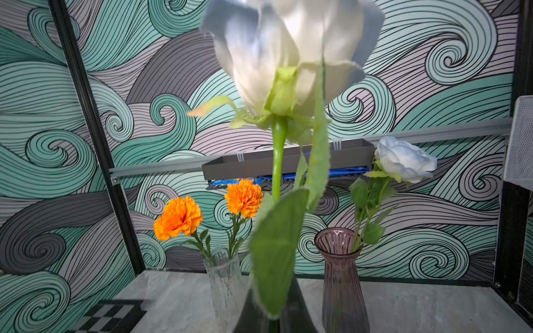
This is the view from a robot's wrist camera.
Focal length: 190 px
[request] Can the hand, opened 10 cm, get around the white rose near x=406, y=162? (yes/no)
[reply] yes
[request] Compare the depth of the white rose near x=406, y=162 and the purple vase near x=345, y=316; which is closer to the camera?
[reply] the white rose
